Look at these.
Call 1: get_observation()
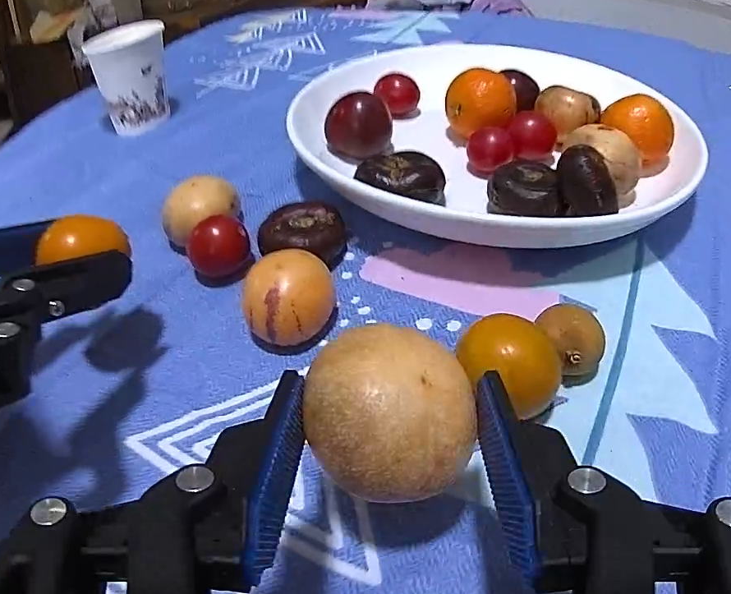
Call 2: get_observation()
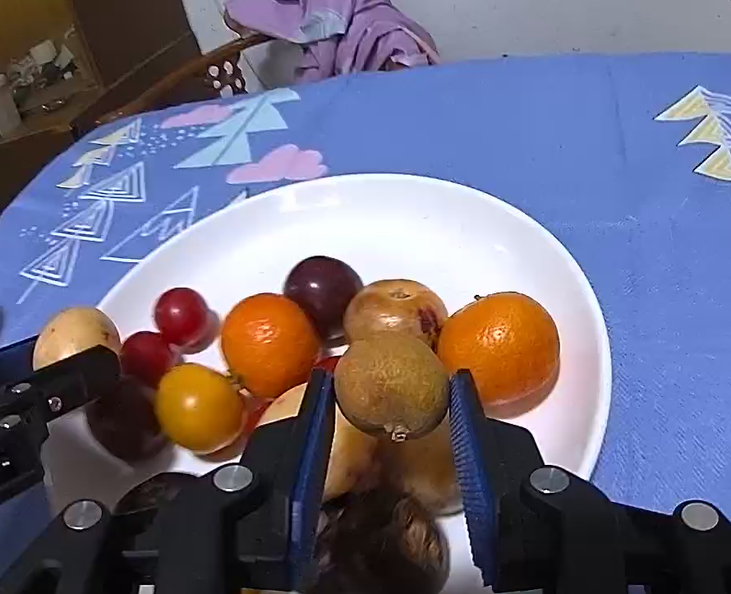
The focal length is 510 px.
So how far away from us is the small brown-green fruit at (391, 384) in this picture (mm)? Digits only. 119
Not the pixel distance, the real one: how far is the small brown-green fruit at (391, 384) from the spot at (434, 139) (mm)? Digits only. 284
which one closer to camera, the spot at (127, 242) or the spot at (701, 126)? spot at (701, 126)
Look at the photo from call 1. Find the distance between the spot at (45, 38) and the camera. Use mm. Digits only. 1210
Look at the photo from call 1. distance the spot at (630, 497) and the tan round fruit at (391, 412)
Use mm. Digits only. 56
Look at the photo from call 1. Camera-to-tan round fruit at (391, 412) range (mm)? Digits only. 113
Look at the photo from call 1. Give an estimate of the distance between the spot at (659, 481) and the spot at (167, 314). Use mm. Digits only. 214
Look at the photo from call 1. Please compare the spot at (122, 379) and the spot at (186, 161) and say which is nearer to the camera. spot at (122, 379)
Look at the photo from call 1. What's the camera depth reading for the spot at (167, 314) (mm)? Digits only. 224
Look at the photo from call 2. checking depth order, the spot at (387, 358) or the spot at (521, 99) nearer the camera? spot at (387, 358)
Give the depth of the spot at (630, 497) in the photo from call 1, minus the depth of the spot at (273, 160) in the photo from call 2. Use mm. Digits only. -324
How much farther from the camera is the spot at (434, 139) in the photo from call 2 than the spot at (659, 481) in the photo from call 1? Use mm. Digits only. 220
